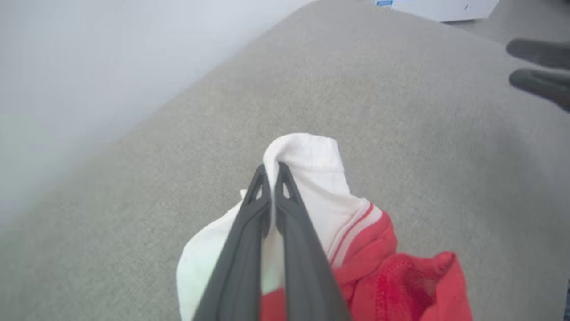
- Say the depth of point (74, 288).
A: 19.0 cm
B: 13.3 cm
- A
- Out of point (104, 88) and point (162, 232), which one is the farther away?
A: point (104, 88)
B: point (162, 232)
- A
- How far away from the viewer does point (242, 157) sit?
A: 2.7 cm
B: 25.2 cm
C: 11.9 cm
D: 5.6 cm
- B
